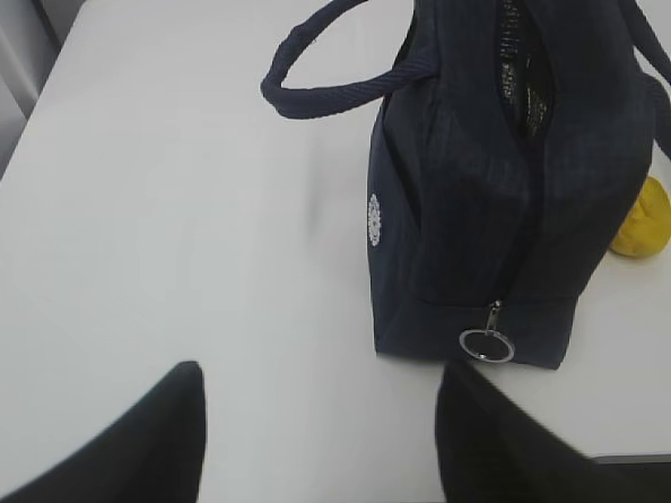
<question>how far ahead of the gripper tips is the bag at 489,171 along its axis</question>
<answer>About 0.128 m.</answer>
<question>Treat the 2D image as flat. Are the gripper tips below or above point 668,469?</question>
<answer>Above.</answer>
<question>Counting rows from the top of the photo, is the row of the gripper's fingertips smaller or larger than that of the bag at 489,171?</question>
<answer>Larger.</answer>
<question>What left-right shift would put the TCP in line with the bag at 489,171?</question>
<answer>0.072 m to the right.</answer>
